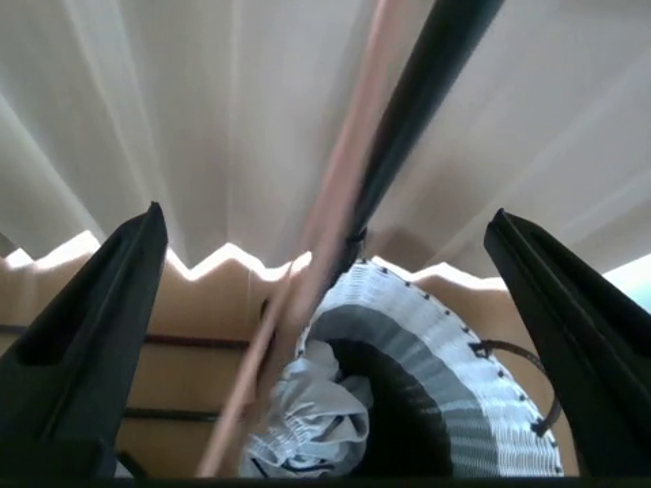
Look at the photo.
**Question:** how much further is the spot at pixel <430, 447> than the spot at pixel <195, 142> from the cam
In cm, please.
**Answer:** Roughly 22cm.

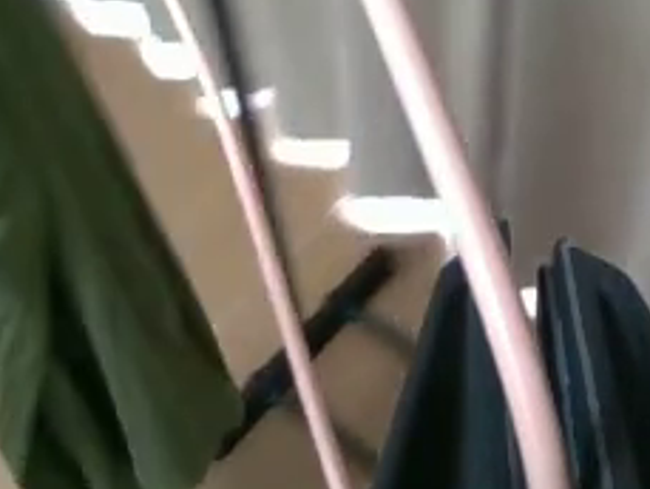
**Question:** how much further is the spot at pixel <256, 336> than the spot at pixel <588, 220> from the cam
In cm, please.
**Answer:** Roughly 18cm.

